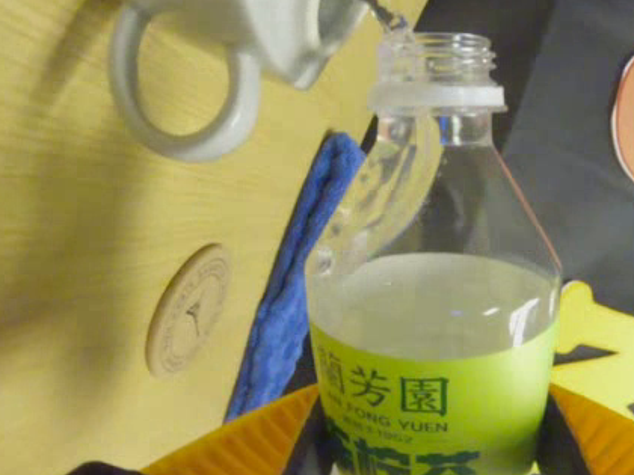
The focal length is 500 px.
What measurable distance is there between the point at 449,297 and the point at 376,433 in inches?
1.66

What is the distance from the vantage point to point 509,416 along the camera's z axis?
0.098m

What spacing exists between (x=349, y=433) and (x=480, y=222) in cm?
6.7

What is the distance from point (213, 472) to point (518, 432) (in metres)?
0.072

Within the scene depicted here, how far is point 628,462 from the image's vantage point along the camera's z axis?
3.25 inches

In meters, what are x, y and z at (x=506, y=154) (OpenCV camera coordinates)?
(0.268, -0.133, 0.645)

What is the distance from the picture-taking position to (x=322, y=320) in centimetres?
10.7

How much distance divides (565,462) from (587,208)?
64.8 cm

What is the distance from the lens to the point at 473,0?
660 mm

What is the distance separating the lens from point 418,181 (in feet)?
0.326

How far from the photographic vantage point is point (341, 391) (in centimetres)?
10.8

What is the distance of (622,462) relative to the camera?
8.3 cm

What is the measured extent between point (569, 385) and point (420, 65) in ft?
2.225

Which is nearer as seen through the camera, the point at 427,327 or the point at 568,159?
the point at 427,327

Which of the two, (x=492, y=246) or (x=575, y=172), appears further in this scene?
(x=575, y=172)

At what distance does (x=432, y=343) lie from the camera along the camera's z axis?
0.092m

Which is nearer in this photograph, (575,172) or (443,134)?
(443,134)

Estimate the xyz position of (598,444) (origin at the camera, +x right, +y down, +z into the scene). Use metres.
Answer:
(0.062, 0.060, 0.093)

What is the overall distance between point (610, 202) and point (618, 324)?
0.216 meters

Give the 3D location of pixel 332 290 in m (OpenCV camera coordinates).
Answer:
(0.003, 0.013, 0.105)

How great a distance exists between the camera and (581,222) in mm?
635
